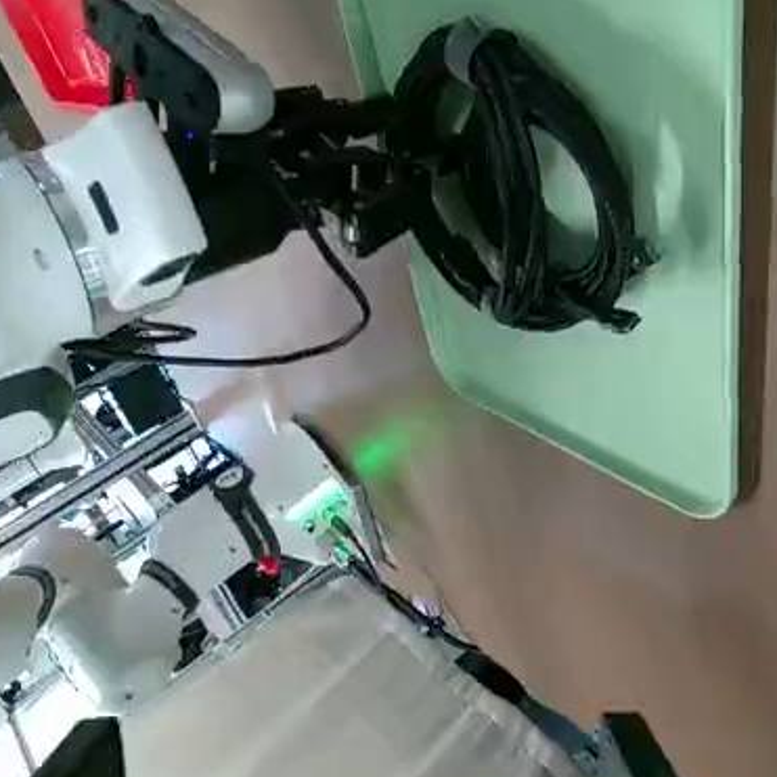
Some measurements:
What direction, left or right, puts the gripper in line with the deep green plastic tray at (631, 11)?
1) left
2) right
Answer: 2)
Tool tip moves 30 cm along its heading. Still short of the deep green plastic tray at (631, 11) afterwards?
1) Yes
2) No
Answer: 2)
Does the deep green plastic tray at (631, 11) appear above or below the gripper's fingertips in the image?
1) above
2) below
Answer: 1)
